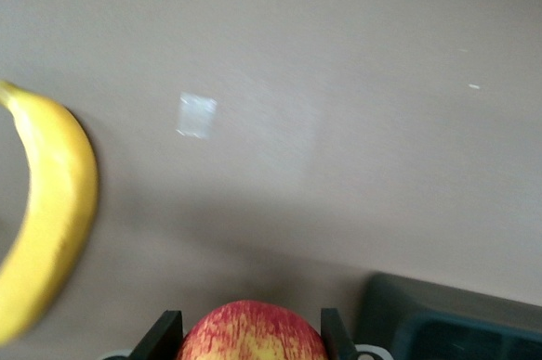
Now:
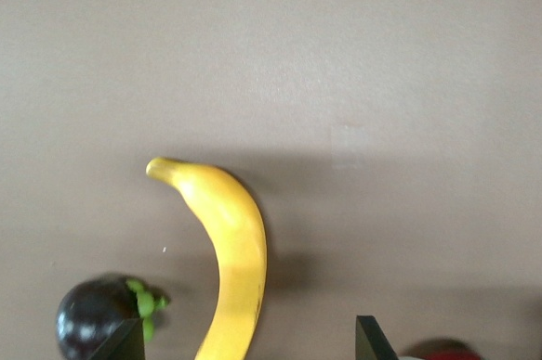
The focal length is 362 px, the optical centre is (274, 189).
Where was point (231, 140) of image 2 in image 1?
[84, 83]
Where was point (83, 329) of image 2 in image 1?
out of view
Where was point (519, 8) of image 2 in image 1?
[366, 26]
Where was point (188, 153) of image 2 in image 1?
[37, 85]
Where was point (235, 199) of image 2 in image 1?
[64, 134]
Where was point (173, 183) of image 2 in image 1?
[8, 107]
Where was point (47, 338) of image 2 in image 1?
out of view
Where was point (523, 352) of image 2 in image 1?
hidden
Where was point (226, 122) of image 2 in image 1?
[82, 64]
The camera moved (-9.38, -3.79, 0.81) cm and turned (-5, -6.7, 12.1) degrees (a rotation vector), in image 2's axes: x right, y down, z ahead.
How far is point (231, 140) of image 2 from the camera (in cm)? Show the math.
Match in image 1: (84, 83)
Lens distortion: small
Corrected for the turn = (84, 83) rotated by (5, 6.7, -12.1) degrees = (111, 92)
Shift in x = 111 - 231 = -120 px
Pixels from centre = 111 - 274 = -163 px
Depth = (focal length * move right - pixels from centre * move ahead) / shift = (362 * (-9.38) - (-163) * 0.81) / (-120) = (-3395.56 - (-132.03)) / (-120) = -3263.53 / (-120) = 27.2 cm
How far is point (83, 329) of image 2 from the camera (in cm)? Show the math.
Match in image 1: out of view, so can't triangulate
Depth: about 24.1 cm
